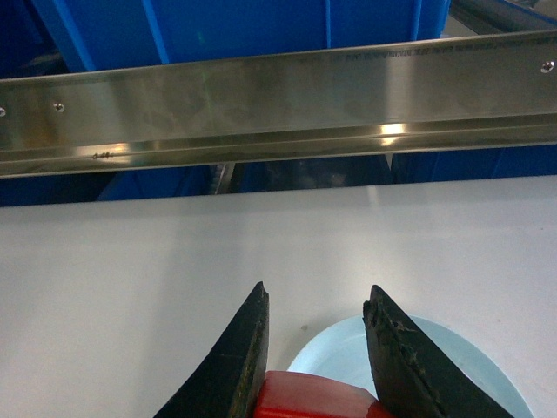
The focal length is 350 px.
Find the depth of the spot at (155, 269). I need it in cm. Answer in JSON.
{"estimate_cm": 37.5}

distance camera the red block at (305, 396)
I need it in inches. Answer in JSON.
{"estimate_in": 3.1}

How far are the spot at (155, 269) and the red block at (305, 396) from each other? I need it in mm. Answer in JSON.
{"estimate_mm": 330}

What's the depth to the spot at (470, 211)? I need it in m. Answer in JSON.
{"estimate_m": 0.386}

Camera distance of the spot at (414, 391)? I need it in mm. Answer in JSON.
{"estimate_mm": 69}

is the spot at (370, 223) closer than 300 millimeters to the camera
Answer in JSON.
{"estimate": false}

